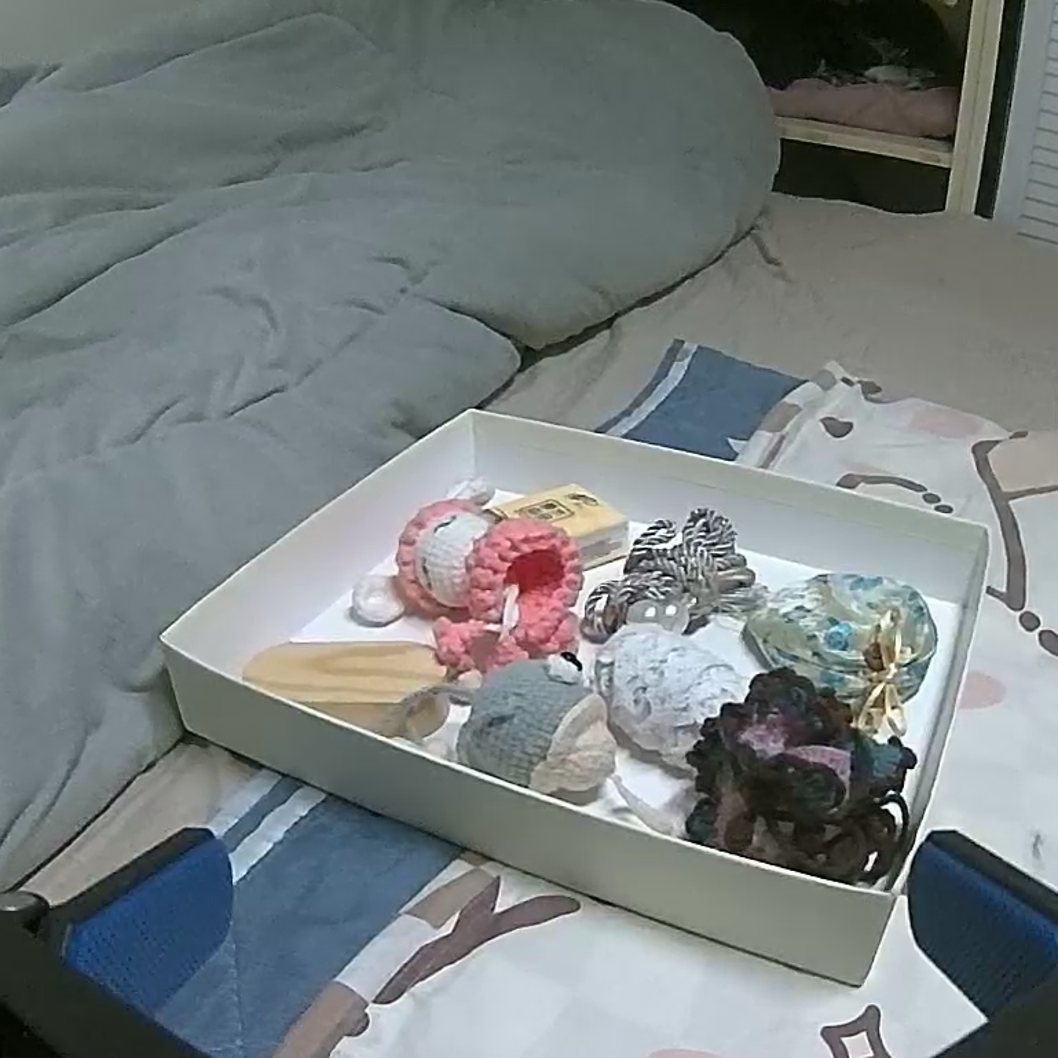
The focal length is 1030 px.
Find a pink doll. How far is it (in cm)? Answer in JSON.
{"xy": [483, 579], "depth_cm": 43.7}
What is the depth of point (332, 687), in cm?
42.0
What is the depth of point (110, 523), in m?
0.419
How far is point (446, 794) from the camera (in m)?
0.362
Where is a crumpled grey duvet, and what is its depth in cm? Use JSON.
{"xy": [22, 311], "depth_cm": 53.9}
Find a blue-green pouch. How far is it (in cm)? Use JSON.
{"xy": [841, 628], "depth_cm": 44.7}
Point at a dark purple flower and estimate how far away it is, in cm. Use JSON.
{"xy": [793, 765], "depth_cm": 32.9}
